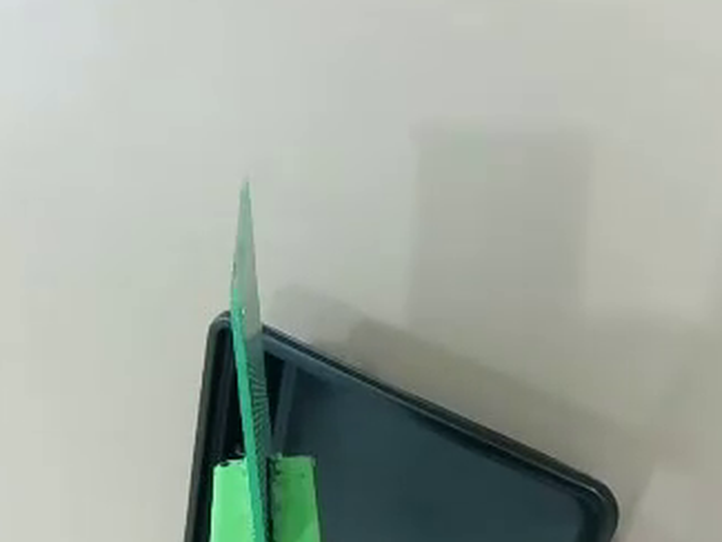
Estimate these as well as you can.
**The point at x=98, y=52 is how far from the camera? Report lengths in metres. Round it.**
0.32

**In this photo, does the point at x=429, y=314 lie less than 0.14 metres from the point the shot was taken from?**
No

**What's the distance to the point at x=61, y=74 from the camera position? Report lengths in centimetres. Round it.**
34

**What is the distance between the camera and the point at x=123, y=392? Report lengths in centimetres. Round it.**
33

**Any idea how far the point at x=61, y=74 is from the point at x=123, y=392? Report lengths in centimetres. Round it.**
14

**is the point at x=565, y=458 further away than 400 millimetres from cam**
No

